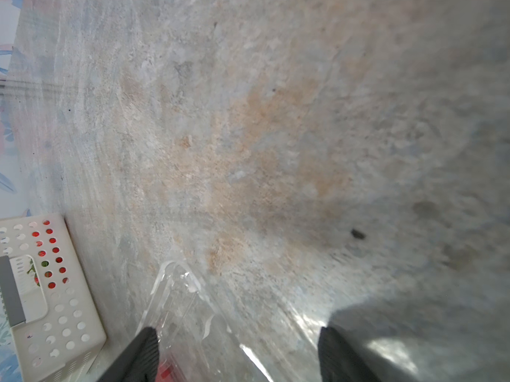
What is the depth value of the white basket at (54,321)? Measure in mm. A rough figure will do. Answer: 296mm
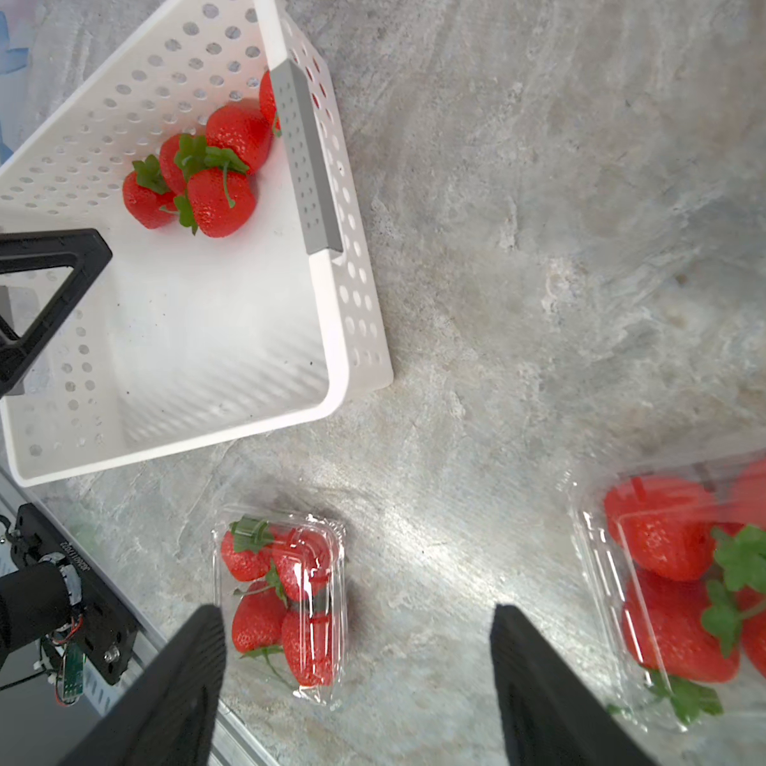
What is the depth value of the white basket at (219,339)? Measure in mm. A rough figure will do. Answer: 324mm
